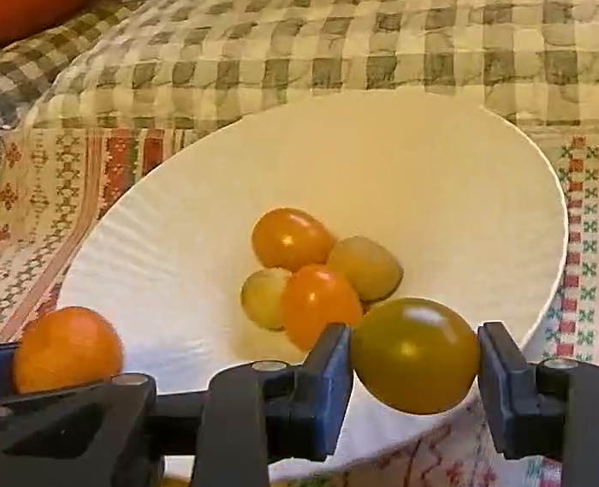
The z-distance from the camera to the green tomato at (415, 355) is 12.7 centimeters.
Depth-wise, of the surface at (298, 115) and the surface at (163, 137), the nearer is the surface at (298, 115).
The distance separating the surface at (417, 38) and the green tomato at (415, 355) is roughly 22.9 centimeters.
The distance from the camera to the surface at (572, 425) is 7.7 centimeters.
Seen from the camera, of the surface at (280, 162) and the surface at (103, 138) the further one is the surface at (103, 138).
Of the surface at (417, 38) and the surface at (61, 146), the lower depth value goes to the surface at (417, 38).
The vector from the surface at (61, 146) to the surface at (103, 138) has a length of 3.3 centimeters.
